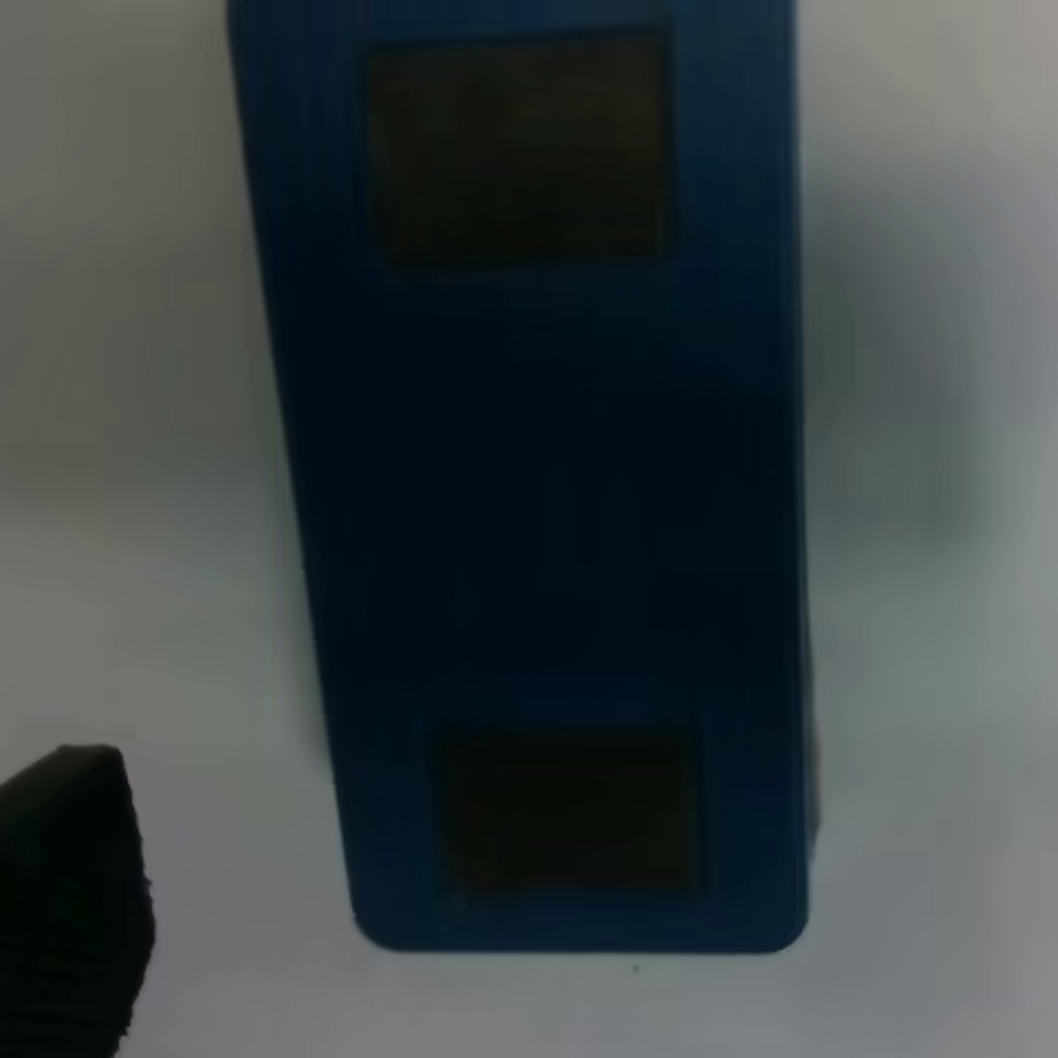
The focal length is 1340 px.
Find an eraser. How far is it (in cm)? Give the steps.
Pixel: (545, 488)
Endpoints: (291, 482), (802, 469)
Span in the image = sqrt((802 - 291)^2 + (482 - 469)^2) = 511 px
Actual span ≈ 5.2 cm
Depth = focal length * actual span / span in the image = 1340 * 5.2 / 511 = 13.6 cm
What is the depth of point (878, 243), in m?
0.153
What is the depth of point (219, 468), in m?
0.166
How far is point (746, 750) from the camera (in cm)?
14.4
